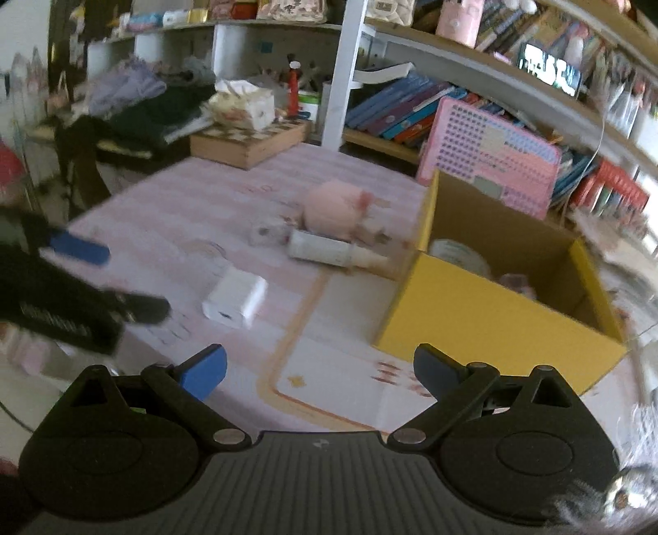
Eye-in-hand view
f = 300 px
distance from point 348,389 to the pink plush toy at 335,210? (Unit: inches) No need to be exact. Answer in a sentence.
distance from point 348,389 to the pink plush toy at 335,210 is roughly 8 in
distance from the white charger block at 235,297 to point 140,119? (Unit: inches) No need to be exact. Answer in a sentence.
distance from the white charger block at 235,297 to point 140,119 is roughly 21 in
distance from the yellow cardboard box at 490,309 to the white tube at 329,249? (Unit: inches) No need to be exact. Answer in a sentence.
distance from the yellow cardboard box at 490,309 to the white tube at 329,249 is roughly 8 in
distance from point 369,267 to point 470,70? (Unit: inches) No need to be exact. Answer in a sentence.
distance from point 369,267 to point 470,70 is roughly 28 in
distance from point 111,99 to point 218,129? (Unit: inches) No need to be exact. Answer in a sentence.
distance from point 111,99 to point 218,129 is roughly 14 in
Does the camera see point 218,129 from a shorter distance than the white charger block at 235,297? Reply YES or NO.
NO.
